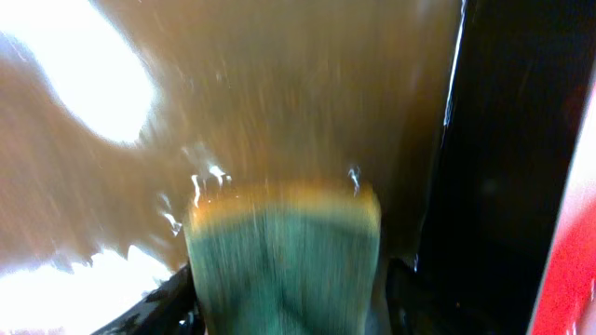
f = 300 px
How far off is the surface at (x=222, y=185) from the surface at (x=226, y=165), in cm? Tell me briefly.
~0.7 centimetres
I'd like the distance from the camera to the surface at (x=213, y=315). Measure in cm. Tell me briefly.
About 8.1 centimetres.
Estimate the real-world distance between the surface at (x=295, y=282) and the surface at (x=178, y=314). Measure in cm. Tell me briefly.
About 3.0 centimetres apart.
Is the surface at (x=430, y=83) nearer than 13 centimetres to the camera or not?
Yes
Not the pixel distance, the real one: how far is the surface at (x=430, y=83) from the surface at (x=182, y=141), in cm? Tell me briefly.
It's about 8.2 centimetres.
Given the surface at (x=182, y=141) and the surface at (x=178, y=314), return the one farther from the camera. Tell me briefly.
The surface at (x=182, y=141), I'd say.
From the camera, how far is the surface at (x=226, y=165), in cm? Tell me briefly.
Approximately 9.5 centimetres.
